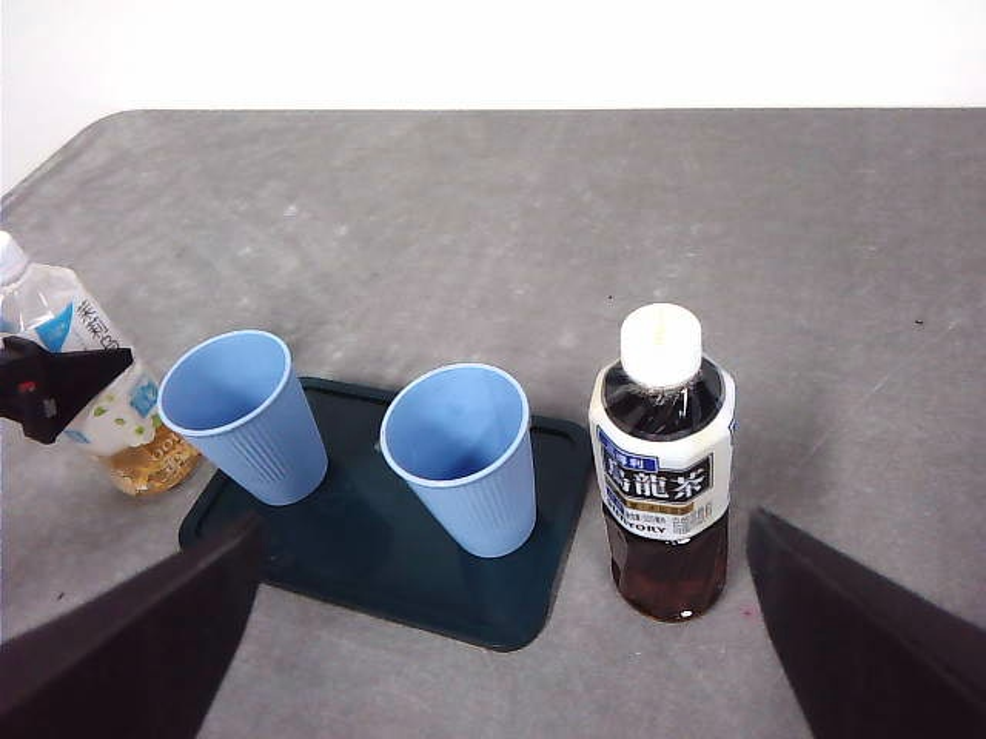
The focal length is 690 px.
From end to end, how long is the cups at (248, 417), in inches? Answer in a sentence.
The longest measurement of the cups at (248, 417) is around 4.7 inches.
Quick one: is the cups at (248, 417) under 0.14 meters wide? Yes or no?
Yes
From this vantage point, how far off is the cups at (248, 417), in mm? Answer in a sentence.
The range from the camera to the cups at (248, 417) is 404 millimeters.
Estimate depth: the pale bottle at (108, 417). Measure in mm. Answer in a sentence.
In camera coordinates, the pale bottle at (108, 417) has a depth of 447 millimeters.
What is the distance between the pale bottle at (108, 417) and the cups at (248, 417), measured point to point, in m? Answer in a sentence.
The distance of the pale bottle at (108, 417) from the cups at (248, 417) is about 0.114 meters.
